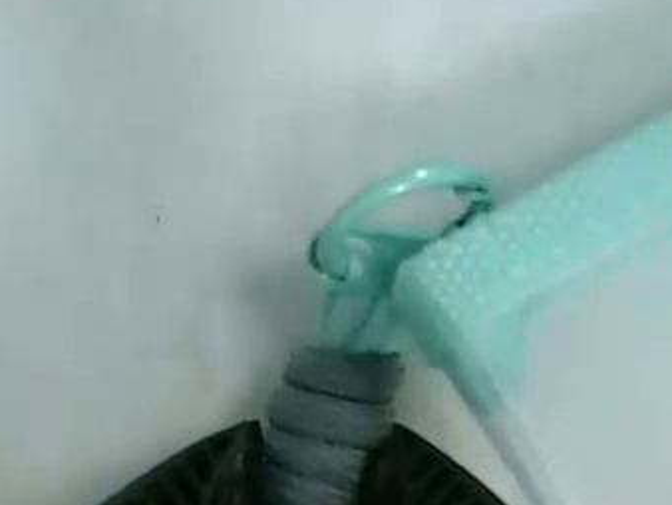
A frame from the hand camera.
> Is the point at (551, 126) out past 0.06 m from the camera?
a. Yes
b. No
a. Yes
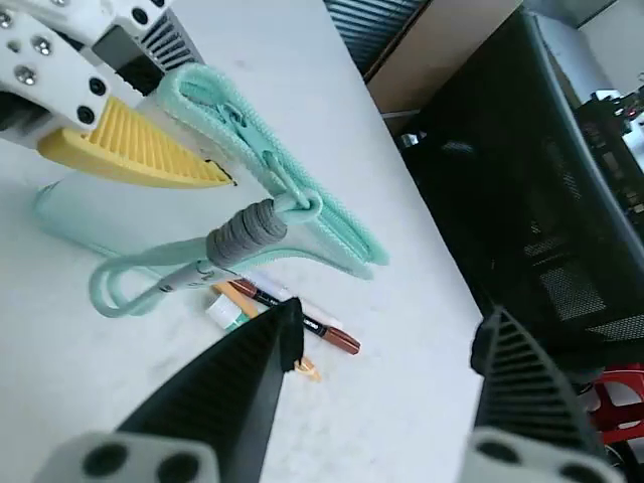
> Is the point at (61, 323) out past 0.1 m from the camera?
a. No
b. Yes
b. Yes
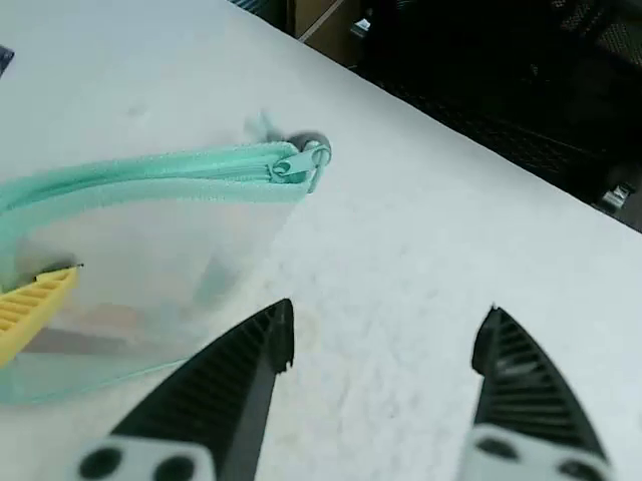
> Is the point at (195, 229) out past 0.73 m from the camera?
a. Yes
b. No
b. No
